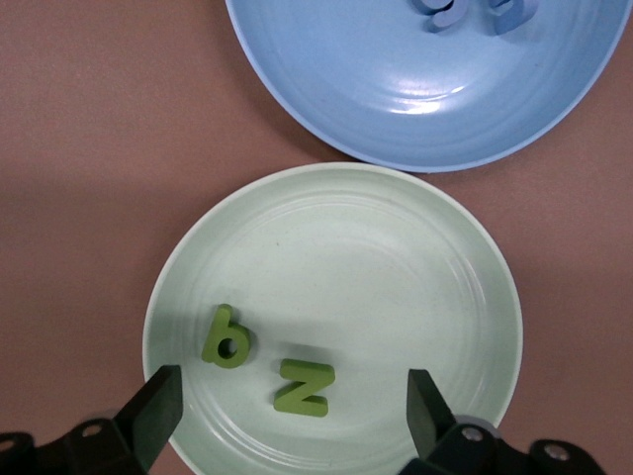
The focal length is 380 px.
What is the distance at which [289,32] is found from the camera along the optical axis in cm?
19.1

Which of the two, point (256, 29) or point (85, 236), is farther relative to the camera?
point (85, 236)

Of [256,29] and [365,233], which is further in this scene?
[365,233]

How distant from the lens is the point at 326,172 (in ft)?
0.606

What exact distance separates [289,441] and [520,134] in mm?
213

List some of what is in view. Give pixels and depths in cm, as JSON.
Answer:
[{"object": "green plate", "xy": [496, 296], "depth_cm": 20.5}]

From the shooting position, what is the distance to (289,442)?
22.6 cm

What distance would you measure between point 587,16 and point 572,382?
0.210m

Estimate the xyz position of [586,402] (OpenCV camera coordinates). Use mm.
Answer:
(170, 102, 242)

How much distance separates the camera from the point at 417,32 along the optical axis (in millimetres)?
199

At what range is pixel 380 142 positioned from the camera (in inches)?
7.71

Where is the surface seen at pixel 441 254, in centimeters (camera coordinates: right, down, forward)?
(6.8, 0.7, 21.2)

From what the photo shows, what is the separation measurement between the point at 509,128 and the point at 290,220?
0.124 m

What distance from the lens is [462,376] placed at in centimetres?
22.4

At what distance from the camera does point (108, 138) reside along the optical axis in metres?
0.199

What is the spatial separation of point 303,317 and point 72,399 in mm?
141

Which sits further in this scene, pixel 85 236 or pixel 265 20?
pixel 85 236

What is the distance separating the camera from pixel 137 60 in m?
0.194
